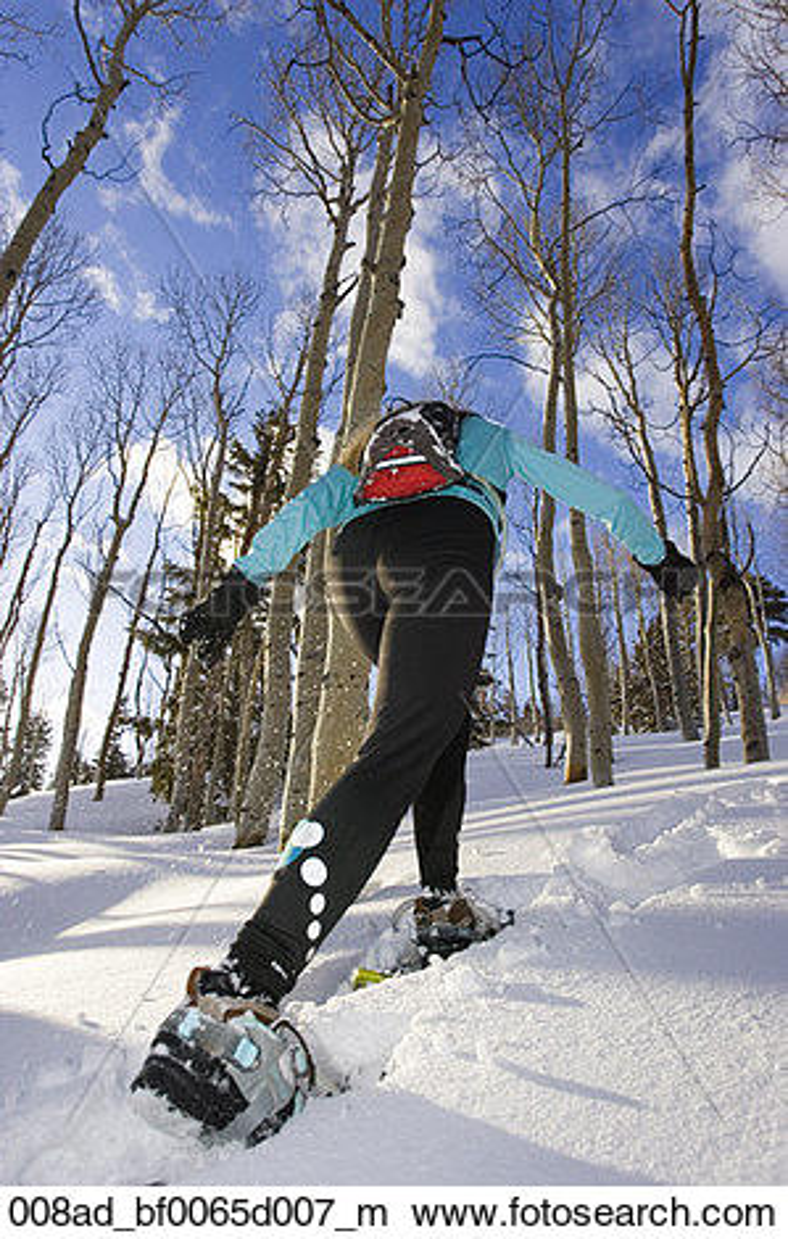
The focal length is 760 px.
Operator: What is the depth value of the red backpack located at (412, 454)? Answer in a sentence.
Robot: The red backpack located at (412, 454) lies at roughly 1.581 metres from the camera.
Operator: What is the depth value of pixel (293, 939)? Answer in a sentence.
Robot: Pixel (293, 939) lies at roughly 1.137 metres from the camera.
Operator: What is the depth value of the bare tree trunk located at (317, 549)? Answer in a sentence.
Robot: The bare tree trunk located at (317, 549) lies at roughly 4.515 metres from the camera.
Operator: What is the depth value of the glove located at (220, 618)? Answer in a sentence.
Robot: The glove located at (220, 618) lies at roughly 1.888 metres from the camera.
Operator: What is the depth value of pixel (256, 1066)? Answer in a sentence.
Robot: Pixel (256, 1066) lies at roughly 1.028 metres from the camera.
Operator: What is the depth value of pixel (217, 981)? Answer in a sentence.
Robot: Pixel (217, 981) lies at roughly 1.118 metres from the camera.
